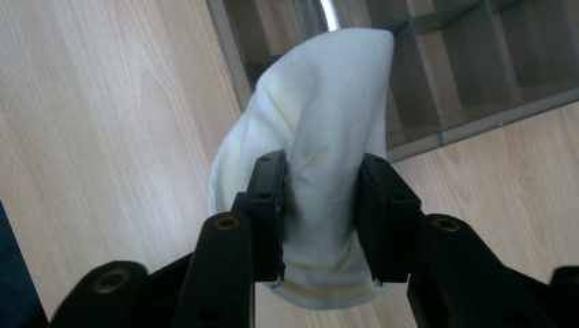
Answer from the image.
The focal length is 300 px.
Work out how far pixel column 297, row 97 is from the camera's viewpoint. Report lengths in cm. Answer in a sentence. It's roughly 10.6 cm from the lens.
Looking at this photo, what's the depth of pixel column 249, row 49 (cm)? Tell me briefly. Somewhere near 23.3 cm.
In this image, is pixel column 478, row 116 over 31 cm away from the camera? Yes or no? No.
